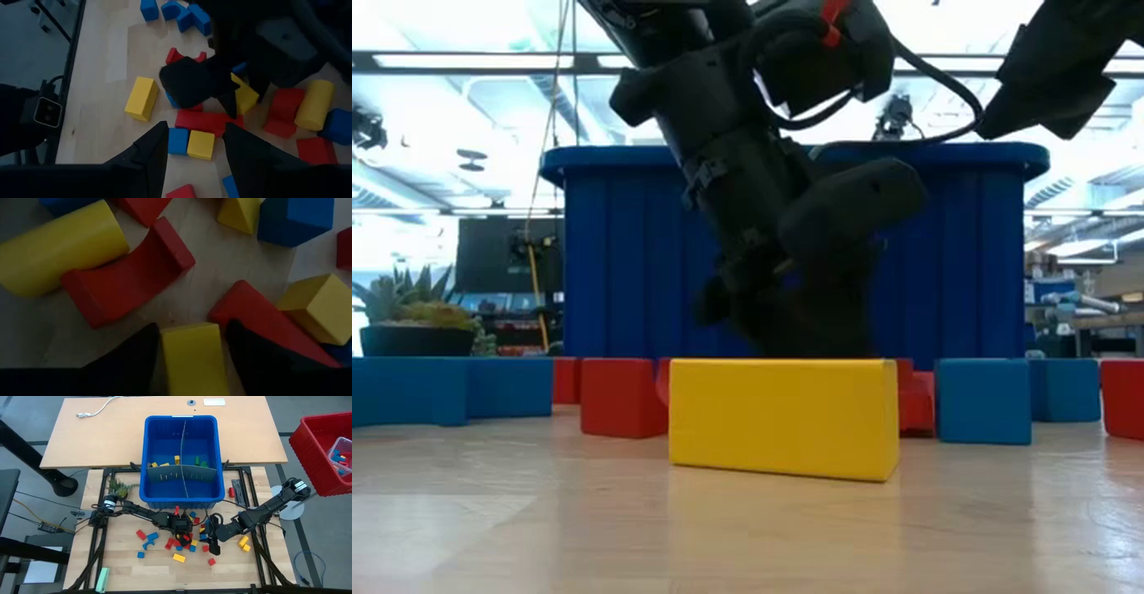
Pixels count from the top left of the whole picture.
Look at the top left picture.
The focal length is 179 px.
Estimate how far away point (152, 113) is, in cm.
28.2
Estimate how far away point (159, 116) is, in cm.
27.7
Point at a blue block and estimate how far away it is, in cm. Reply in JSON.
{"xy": [177, 140], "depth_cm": 22.6}
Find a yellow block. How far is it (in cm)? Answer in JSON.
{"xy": [200, 144], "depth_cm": 21.8}
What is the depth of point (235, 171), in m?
0.09
